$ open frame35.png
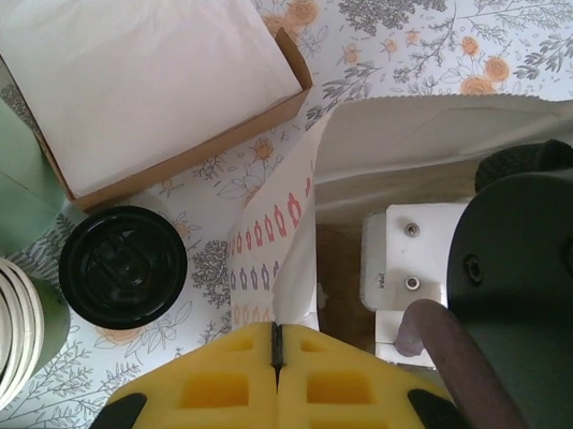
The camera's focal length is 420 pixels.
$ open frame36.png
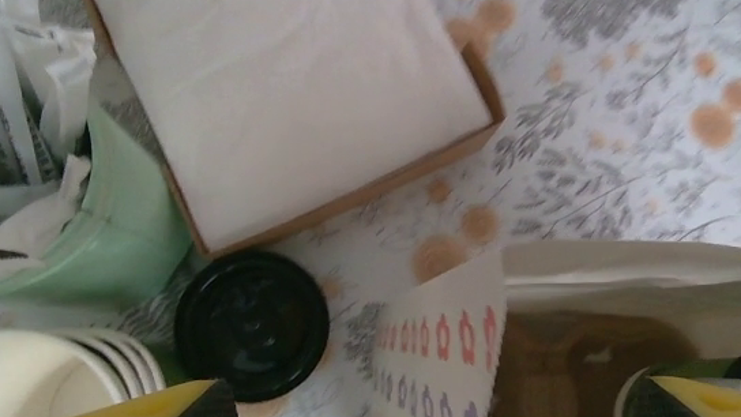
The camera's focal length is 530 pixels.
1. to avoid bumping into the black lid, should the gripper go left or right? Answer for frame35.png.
right
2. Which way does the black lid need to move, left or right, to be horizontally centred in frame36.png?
right
